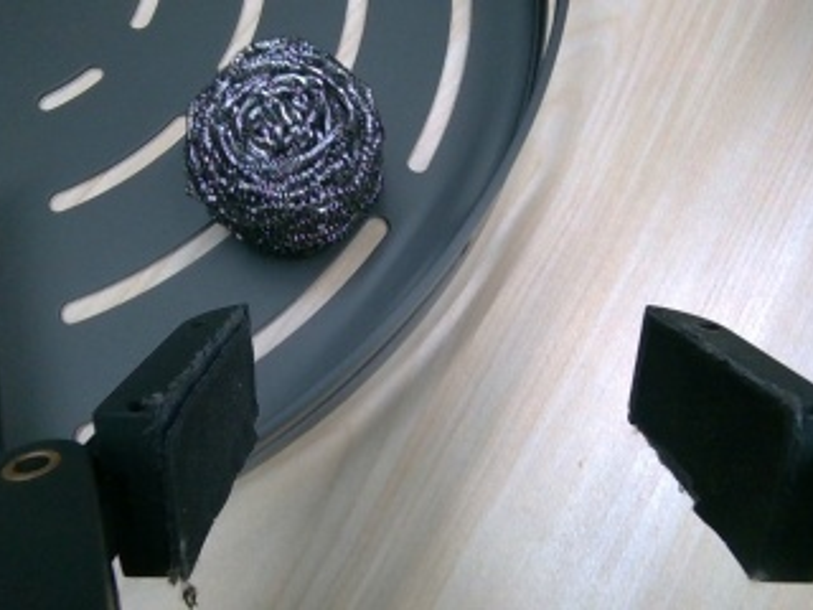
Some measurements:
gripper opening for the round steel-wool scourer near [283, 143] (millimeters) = 56
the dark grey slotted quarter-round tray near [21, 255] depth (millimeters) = 184
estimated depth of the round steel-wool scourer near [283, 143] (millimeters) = 149
